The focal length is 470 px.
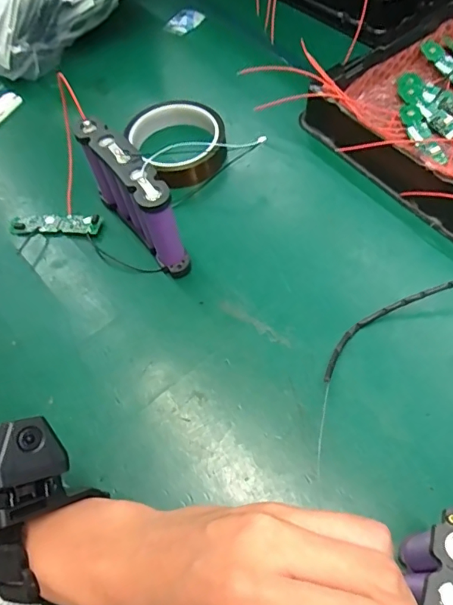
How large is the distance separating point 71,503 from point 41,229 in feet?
0.863

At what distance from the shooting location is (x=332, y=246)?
399 millimetres

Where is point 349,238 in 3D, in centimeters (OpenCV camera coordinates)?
(10.7, -5.4, 40.2)

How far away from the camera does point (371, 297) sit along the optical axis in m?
0.360

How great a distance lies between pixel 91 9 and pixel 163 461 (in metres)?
0.486

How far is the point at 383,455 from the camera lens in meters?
0.297

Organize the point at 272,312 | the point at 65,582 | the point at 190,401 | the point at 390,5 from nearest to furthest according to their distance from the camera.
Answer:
the point at 65,582
the point at 190,401
the point at 272,312
the point at 390,5

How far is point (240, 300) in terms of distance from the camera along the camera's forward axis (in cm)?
37.6

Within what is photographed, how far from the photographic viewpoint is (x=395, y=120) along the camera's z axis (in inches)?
17.87

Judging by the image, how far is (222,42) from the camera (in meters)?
0.562

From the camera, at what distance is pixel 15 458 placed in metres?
0.218

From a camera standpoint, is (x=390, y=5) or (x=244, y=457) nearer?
(x=244, y=457)

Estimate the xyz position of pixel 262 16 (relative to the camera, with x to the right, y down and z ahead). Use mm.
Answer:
(44, -321, 560)

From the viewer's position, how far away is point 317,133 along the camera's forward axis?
467mm

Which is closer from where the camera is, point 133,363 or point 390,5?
point 133,363

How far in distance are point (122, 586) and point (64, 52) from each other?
1.874 feet

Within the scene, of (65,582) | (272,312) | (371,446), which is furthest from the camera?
(272,312)

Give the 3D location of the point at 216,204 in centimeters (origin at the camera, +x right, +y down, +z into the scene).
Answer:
(-0.8, -8.9, 44.8)

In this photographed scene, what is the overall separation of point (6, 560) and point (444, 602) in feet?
0.666

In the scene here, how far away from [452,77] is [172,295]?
0.357m

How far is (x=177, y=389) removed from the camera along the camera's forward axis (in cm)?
34.1

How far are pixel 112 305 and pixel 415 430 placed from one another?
250 mm
